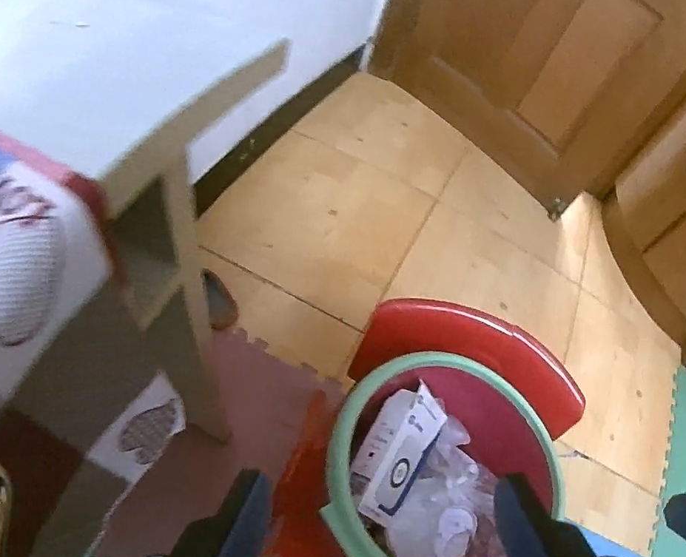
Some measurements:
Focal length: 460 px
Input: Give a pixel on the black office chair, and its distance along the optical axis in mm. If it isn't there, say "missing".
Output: missing
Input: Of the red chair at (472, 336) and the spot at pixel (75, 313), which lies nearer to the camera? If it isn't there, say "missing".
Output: the spot at pixel (75, 313)
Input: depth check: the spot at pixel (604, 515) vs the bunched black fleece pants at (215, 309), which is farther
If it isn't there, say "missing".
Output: missing
